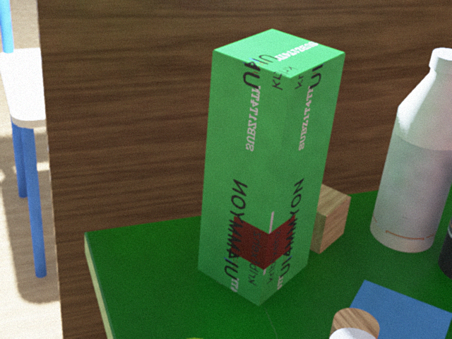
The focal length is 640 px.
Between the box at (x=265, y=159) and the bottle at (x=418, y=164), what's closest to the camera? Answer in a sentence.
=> The nearer one is the box.
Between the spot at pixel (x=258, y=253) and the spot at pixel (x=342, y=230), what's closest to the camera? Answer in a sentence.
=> The nearer one is the spot at pixel (x=258, y=253).
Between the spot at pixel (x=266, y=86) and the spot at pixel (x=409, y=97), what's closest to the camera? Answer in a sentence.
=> The nearer one is the spot at pixel (x=266, y=86).
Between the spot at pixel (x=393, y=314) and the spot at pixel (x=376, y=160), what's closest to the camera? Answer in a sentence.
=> The nearer one is the spot at pixel (x=393, y=314).
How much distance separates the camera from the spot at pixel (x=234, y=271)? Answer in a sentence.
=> It's 0.566 m away.
